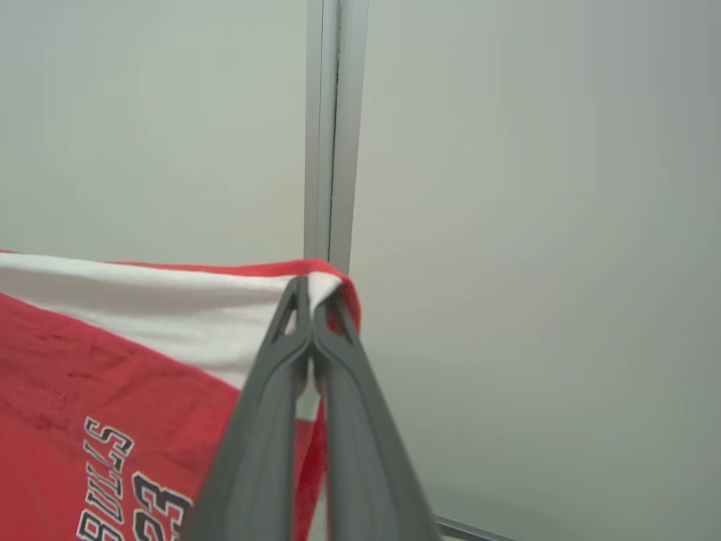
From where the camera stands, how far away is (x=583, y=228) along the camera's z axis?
1.559 ft

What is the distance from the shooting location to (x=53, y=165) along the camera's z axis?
54.8 cm

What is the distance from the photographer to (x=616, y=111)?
423mm

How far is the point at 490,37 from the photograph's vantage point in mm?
416

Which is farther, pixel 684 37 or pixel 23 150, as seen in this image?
pixel 23 150

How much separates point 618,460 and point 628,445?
3.2cm

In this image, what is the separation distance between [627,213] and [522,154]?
0.139 metres

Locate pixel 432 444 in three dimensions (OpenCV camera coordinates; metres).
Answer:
(0.121, 0.293, 0.643)

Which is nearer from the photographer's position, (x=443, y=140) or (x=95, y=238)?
(x=443, y=140)

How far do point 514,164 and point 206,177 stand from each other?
1.355 feet

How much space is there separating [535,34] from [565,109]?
8.7cm

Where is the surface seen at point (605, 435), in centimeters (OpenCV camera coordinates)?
(35.8, 24.2, 57.8)

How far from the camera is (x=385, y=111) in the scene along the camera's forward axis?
1.514 ft

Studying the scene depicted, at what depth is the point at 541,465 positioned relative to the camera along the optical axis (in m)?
0.617

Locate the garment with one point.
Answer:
[25,361]

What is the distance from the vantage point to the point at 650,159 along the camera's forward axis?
435 millimetres

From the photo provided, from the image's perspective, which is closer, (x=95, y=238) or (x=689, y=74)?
(x=689, y=74)

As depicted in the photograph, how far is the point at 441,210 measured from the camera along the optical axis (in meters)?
0.494
